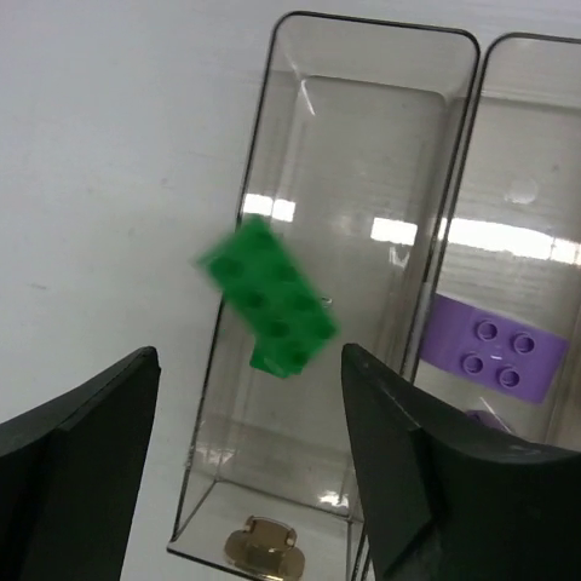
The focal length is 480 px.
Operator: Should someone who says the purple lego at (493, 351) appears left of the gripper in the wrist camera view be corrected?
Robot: yes
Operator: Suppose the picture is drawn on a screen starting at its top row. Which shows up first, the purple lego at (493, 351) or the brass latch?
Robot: the purple lego
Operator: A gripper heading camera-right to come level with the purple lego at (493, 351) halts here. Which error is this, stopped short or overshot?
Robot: stopped short
